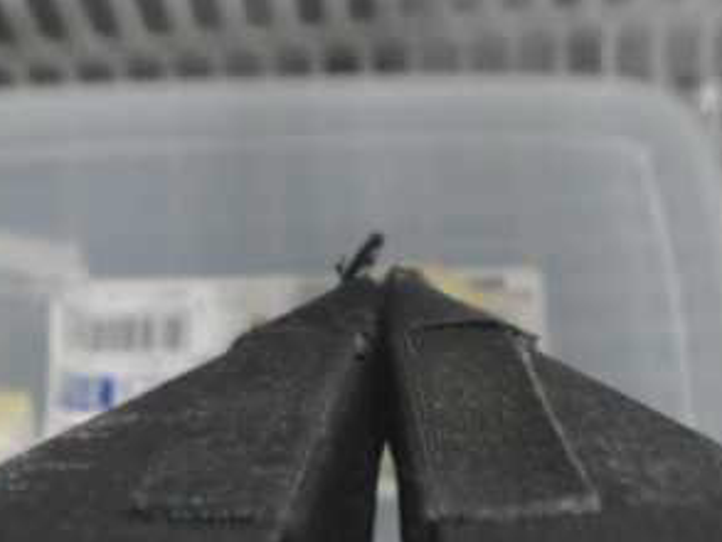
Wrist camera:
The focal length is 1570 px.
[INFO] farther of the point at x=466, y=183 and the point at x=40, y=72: the point at x=40, y=72
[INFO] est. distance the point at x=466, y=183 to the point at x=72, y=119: 3.9 inches
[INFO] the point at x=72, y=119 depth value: 15.2 inches
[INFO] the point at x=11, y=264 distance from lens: 14.6 inches
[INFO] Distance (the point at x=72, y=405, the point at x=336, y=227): 2.9 inches
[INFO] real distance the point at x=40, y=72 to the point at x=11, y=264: 4.4 inches
